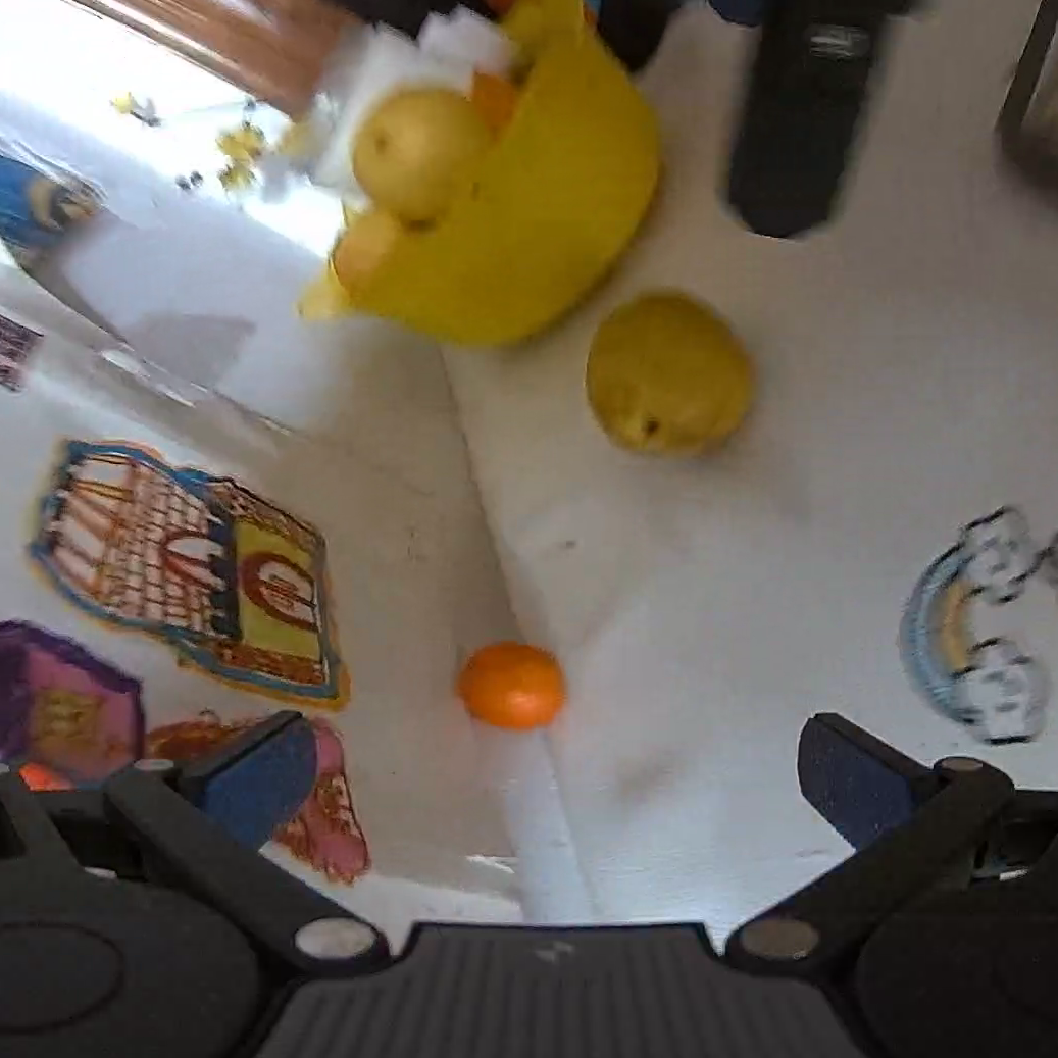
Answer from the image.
Q: i need the depth for the yellow pear-like fruit
Measure in cm. Tell me briefly.
A: Around 22.0 centimetres.
Q: If you measured straight from the yellow pear-like fruit at (668, 371) to the yellow bowl at (539, 236) with a ruler, what would you get (cm)? Tell me briefly.
A: Around 11.6 centimetres, point to point.
Q: Can I get the width of the yellow pear-like fruit (cm)? Tell me briefly.
A: My estimate is 5.4 centimetres.
Q: The small orange or the yellow bowl: which one is farther away from the camera? Tell me briefly.
A: That's the yellow bowl.
Q: How broad is the small orange (cm)? Tell me briefly.
A: Just about 3.6 centimetres.
